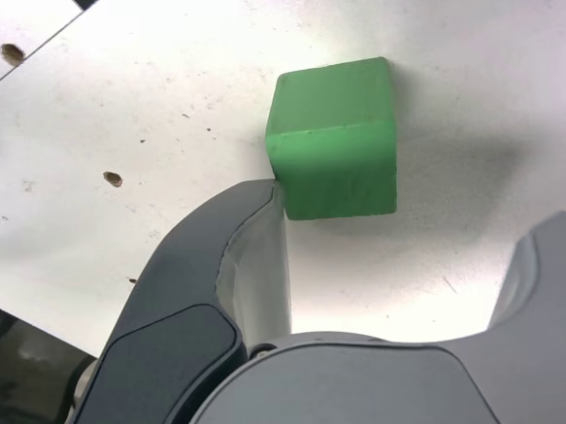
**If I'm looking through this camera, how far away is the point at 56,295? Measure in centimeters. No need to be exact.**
30cm from the camera.

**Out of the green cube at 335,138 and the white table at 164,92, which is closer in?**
The green cube is closer to the camera.

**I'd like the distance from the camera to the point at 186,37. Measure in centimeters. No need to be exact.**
14cm.

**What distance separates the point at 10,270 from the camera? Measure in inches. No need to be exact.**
Approximately 11in.

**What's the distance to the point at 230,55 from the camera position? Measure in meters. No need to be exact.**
Looks like 0.14m.

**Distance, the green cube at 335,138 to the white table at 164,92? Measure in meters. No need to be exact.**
That's roughly 0.08m.

